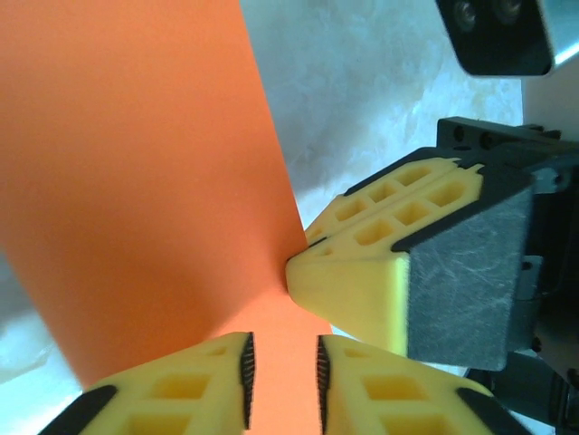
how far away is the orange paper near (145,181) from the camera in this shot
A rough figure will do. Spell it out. nine centimetres
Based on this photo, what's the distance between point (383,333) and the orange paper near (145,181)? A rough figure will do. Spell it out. seven centimetres
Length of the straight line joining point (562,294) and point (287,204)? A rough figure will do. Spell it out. nine centimetres
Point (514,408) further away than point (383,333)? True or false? true
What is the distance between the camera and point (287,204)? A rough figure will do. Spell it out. eleven centimetres
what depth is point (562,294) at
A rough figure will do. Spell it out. eleven centimetres
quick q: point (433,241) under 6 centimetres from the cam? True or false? false
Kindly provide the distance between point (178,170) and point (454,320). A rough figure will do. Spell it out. nine centimetres
